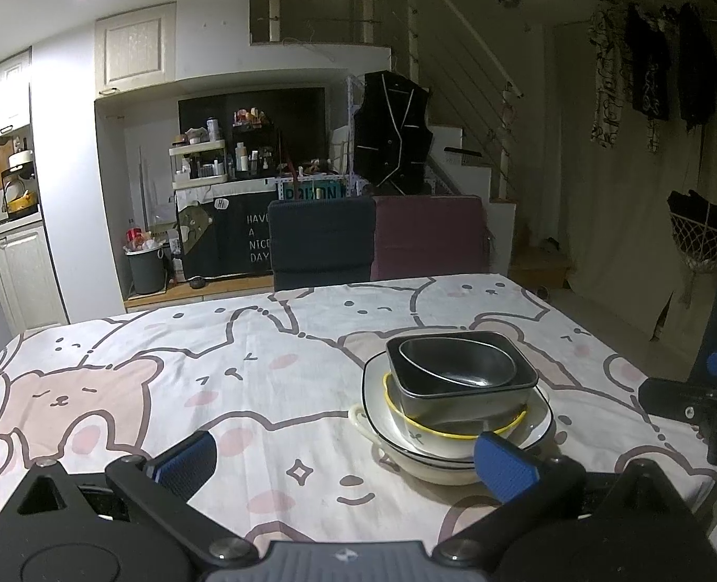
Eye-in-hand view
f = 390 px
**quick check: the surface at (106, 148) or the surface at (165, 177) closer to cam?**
the surface at (106, 148)

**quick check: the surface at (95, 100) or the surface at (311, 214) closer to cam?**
the surface at (311, 214)

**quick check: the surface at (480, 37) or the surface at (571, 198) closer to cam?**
the surface at (480, 37)

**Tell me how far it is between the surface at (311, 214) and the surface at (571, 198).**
8.1 feet

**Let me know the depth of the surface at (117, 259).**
6.7 feet

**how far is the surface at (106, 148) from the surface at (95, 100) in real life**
1.1 feet

